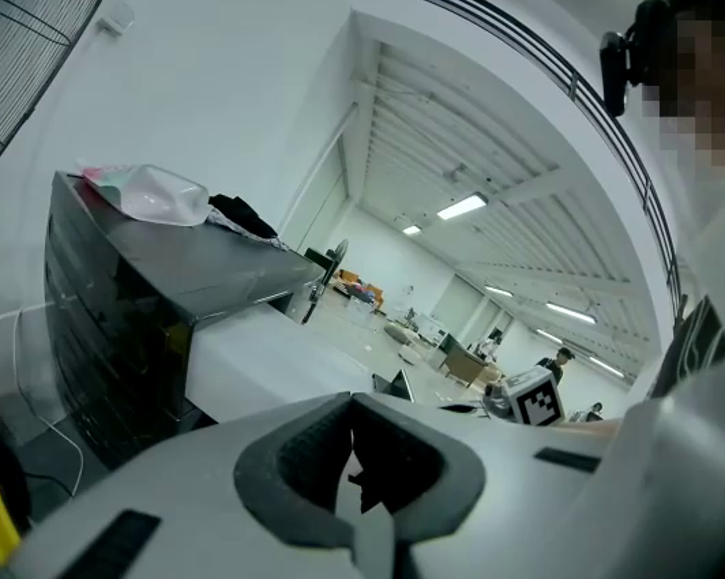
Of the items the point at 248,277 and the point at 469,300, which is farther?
the point at 469,300

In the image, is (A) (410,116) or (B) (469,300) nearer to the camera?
(A) (410,116)

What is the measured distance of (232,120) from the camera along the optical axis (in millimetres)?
712

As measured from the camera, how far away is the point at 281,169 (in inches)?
56.14

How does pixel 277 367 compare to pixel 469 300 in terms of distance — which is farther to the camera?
pixel 469 300

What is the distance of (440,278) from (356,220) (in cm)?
283.5

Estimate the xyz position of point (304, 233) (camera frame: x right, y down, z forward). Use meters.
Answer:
(-1.068, -1.045, 3.653)

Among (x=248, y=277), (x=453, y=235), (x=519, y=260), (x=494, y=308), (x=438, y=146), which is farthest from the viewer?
(x=494, y=308)

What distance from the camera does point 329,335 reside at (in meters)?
3.155

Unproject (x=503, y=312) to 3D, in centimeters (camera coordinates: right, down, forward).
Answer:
(395.1, 63.6, 518.7)

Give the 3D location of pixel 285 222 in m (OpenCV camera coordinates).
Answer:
(-0.801, -0.707, 2.013)

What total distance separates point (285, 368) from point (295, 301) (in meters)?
0.185

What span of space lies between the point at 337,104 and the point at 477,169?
1.755 meters

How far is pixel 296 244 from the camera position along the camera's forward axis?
3.565 meters

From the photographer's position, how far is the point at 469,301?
17.763 feet

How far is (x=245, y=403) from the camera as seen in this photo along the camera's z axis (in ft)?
0.546

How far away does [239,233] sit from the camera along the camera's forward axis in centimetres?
48.2

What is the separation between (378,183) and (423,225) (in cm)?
155.5

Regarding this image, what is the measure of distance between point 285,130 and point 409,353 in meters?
4.212

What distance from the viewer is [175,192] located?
236 millimetres

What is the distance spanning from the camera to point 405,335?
494.5 cm

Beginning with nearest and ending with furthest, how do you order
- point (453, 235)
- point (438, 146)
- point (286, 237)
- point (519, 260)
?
point (438, 146) < point (286, 237) < point (519, 260) < point (453, 235)

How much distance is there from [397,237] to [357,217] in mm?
1230
